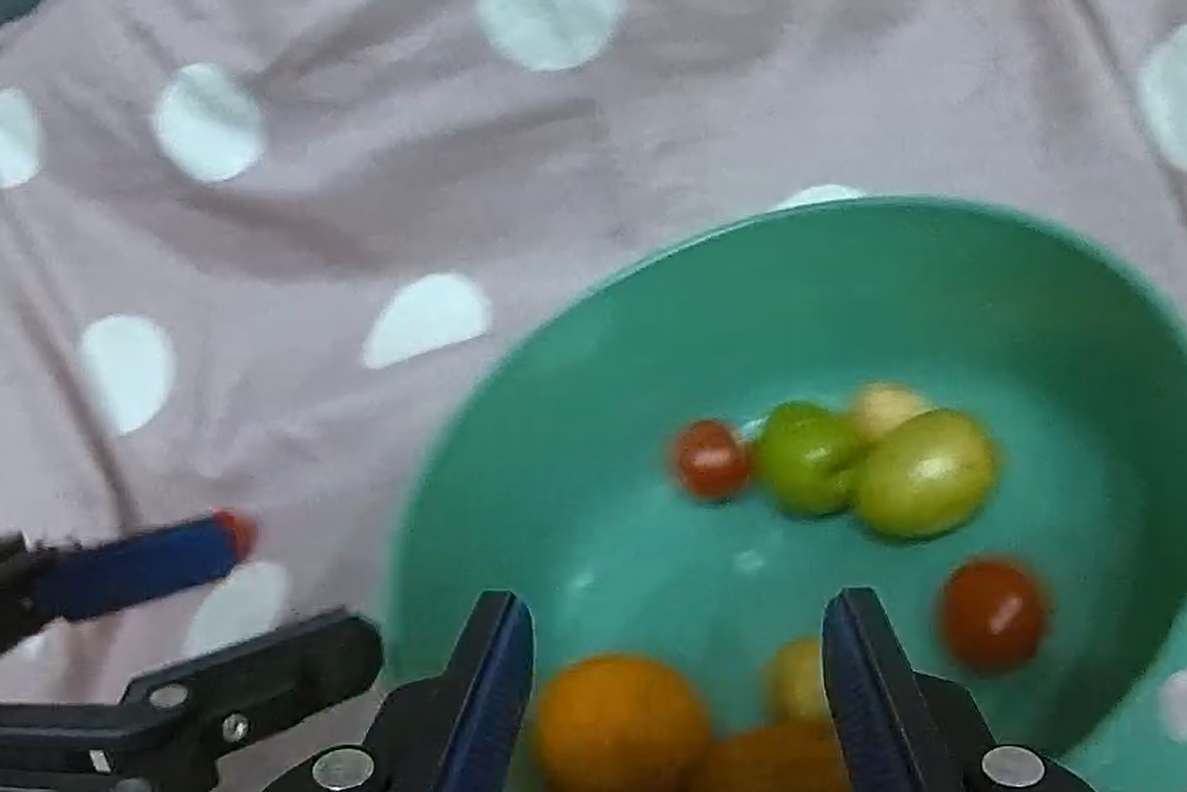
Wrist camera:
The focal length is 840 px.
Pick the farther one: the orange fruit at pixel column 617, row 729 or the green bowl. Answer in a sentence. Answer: Of the orange fruit at pixel column 617, row 729 and the green bowl, the one with the larger depth is the green bowl.
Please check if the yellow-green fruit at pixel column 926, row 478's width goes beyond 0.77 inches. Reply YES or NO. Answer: YES
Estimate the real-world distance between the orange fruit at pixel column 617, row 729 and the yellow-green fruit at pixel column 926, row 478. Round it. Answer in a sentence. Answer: The estimated distance from the yellow-green fruit at pixel column 926, row 478 to the orange fruit at pixel column 617, row 729 is 4 inches.
